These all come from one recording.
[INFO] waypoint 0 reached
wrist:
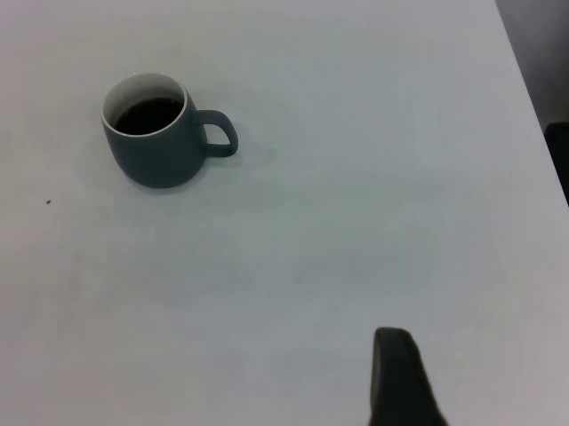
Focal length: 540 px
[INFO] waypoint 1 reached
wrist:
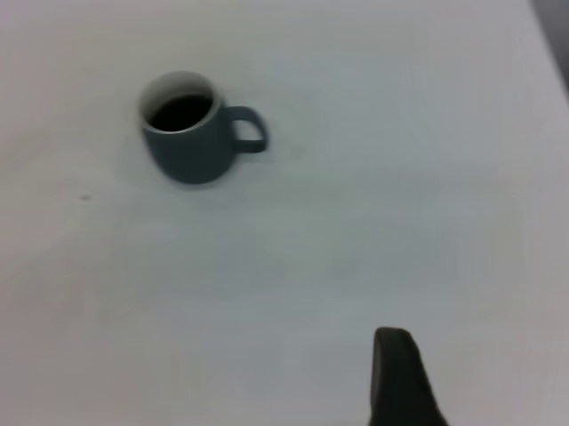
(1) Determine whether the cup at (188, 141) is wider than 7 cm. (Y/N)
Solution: Y.
